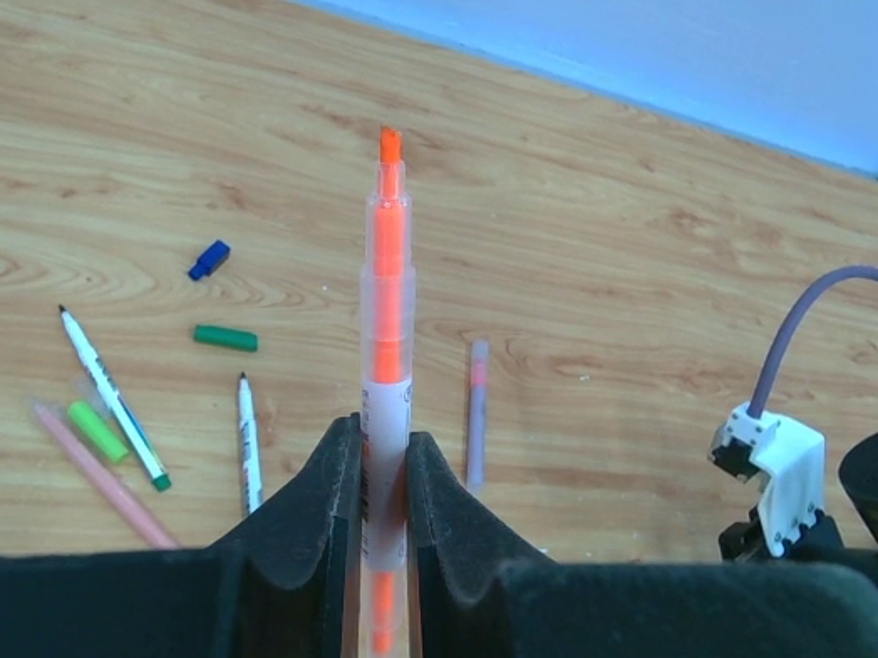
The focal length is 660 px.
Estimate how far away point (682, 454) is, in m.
0.535
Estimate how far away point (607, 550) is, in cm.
47.3
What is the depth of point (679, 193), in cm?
68.8
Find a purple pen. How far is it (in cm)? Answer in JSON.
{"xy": [478, 411], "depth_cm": 47.5}
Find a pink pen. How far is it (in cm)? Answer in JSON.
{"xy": [103, 478], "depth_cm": 37.0}
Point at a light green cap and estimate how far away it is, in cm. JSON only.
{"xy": [98, 431], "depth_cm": 37.7}
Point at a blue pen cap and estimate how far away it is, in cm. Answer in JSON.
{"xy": [208, 262], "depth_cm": 44.9}
